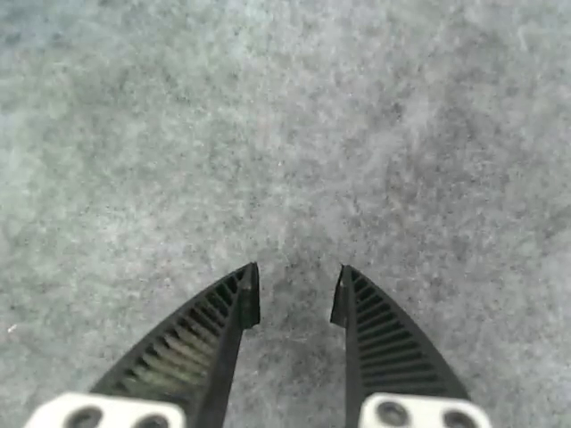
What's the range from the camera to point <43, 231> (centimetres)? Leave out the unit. 13.3
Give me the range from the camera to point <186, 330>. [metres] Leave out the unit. 0.098
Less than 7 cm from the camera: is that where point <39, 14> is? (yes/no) No
